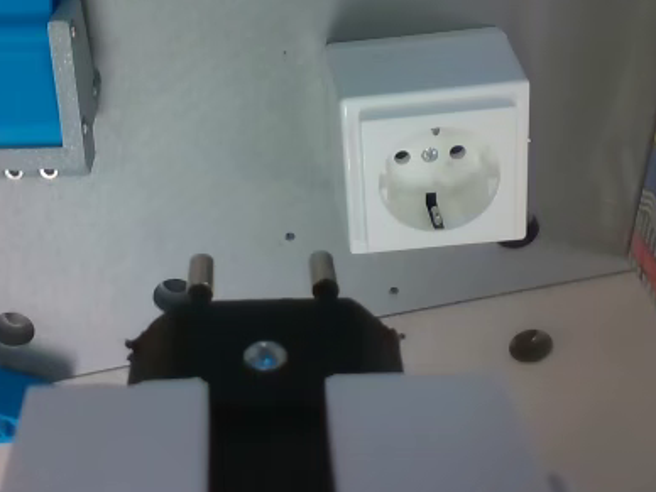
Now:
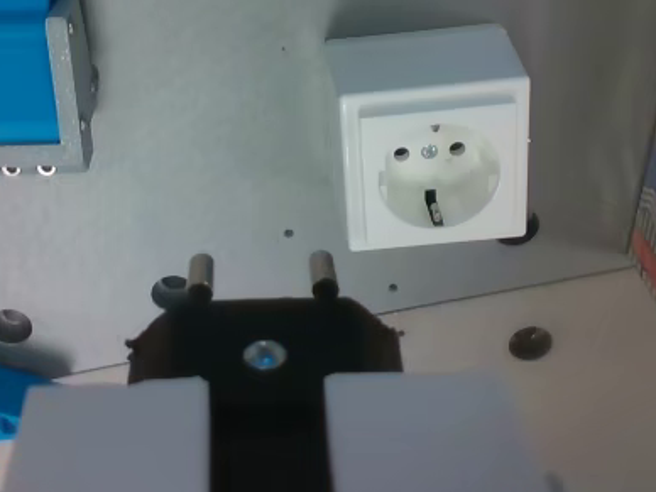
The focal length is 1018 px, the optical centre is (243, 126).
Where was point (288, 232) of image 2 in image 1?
[289, 235]
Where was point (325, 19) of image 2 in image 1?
[326, 23]
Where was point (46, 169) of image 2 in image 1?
[48, 173]
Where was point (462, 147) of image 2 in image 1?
[462, 151]
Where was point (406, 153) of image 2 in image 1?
[407, 156]
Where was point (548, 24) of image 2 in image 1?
[548, 28]
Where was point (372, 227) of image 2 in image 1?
[373, 230]
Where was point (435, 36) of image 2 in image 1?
[435, 40]
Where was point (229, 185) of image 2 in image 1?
[230, 188]
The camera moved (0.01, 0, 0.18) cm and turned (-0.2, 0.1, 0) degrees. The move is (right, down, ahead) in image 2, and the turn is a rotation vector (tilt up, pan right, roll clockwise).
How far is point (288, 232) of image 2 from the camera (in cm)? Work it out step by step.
In image 1: (289, 235)
Lens distortion: small
Corrected for the turn = (289, 235) rotated by (0.2, -0.1, 0) degrees = (287, 231)
Disparity in x = 287 − 288 = -1 px, too small to triangulate
Estimated depth ≈ 40.8 cm
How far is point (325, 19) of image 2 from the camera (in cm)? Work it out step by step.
In image 1: (326, 23)
Lens distortion: small
Corrected for the turn = (326, 23) rotated by (0.2, -0.1, 0) degrees = (324, 19)
Disparity in x = 324 − 325 = -1 px, too small to triangulate
Estimated depth ≈ 36.5 cm
